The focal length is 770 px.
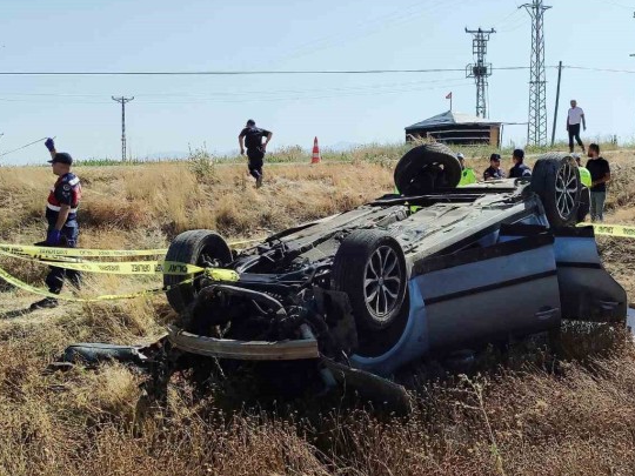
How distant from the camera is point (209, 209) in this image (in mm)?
12788

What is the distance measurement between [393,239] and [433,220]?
1239 millimetres

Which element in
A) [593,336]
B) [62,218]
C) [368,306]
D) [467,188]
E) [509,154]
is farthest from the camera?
[509,154]

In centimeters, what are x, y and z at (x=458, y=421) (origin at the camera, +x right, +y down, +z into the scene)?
(75, 98, 411)

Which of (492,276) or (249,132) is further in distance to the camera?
(249,132)

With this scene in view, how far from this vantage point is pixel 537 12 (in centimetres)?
3944

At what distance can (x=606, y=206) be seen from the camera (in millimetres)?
14898

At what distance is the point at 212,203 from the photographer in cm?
1308

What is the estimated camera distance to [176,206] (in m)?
12.5

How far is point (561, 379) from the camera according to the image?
473 centimetres

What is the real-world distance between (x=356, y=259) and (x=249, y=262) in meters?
1.03

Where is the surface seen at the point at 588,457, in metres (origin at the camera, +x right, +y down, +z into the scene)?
(1.21, 0.98, 3.42)

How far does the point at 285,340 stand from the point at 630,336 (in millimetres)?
2795

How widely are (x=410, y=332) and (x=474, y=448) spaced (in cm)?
119

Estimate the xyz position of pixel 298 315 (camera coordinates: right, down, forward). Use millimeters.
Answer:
(-112, 446, 4408)

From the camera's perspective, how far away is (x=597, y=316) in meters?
5.67

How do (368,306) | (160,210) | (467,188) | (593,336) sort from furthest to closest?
(160,210) > (467,188) > (593,336) > (368,306)

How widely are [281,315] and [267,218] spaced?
8.65m

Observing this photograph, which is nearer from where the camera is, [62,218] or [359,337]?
[359,337]

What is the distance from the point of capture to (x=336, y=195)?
1419cm

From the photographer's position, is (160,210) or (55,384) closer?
(55,384)

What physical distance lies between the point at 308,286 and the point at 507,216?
1.97m

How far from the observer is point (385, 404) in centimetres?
425
